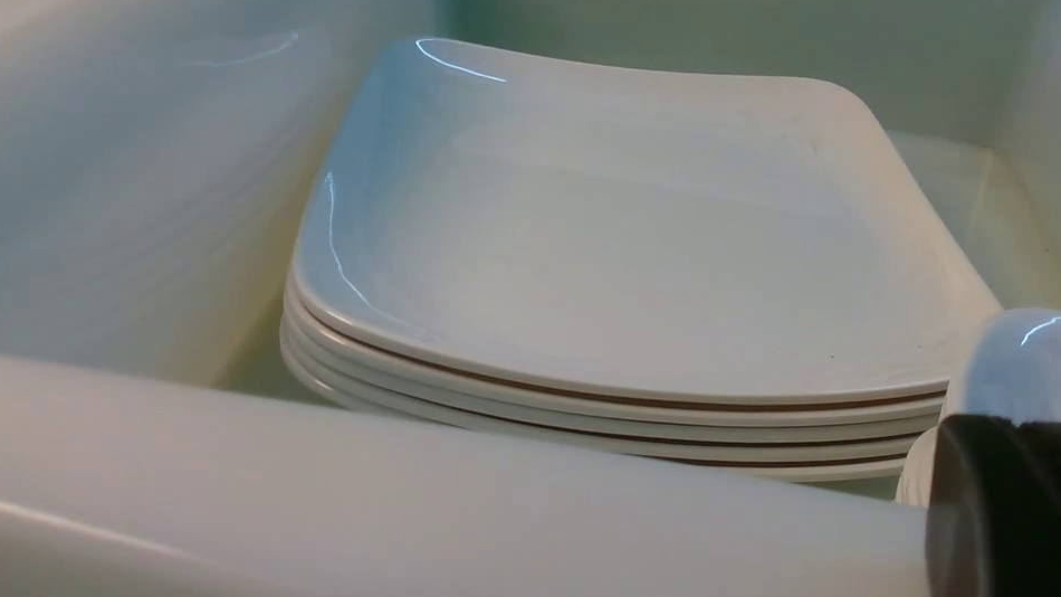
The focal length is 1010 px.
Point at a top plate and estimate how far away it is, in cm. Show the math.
Position in the image: (600, 230)
Opposite edges: (313, 195), (970, 266)
Span in the image = √((970 − 313)² + (266 − 195)²) = 661 px
Physical span ≈ 23.9 cm
Distance from the camera = focal length × physical span / span in the image = 1010 × 23.9 / 661 = 36.5 cm
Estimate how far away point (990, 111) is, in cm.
57.7
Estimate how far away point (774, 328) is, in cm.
34.9
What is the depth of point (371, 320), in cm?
30.6
